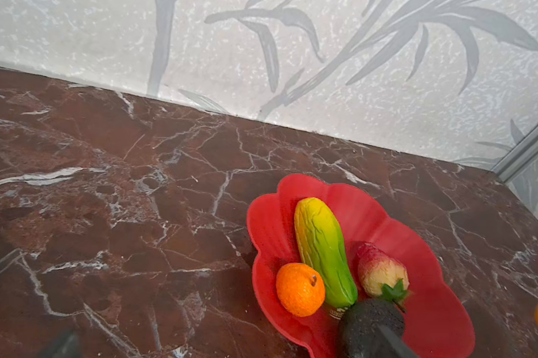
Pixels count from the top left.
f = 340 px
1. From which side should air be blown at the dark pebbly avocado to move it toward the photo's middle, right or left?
right
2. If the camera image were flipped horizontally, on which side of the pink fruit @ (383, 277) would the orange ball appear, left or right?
right
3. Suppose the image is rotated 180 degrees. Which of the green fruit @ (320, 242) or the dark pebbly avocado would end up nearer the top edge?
the dark pebbly avocado
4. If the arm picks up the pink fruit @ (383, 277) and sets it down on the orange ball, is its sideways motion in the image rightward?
no
